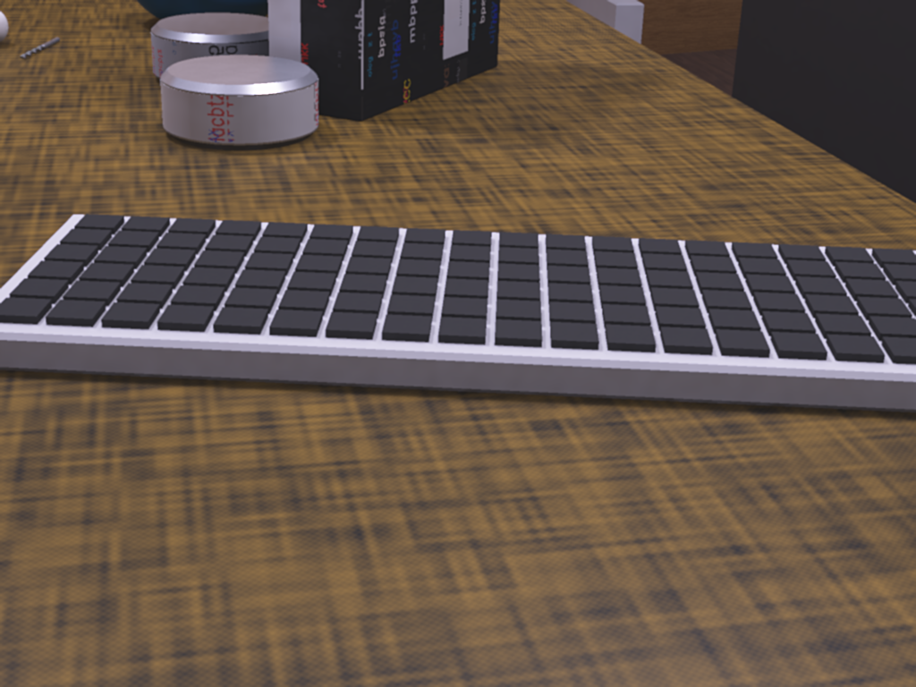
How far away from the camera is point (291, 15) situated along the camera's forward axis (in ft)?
2.56

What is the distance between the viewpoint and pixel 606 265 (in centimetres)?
52.4

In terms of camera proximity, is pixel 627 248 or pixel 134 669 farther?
pixel 627 248

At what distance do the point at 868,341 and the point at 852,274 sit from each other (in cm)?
6.8

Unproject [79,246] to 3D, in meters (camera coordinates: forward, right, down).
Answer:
(0.525, -0.146, -0.038)

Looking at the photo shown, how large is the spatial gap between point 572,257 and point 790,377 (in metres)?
0.12

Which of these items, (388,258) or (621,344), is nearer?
(621,344)

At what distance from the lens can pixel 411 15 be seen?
0.81 meters

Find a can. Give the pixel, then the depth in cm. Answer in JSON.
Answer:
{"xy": [240, 102], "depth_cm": 70.7}

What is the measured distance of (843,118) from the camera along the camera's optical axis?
1.20 meters

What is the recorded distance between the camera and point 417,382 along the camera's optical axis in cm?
45.3

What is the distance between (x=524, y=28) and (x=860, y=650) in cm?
81.8

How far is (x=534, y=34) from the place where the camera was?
1054 millimetres

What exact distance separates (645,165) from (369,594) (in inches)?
16.78

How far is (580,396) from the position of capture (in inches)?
17.89

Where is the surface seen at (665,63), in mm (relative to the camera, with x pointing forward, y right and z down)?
(966, 147, -199)

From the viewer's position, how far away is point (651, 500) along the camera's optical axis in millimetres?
392
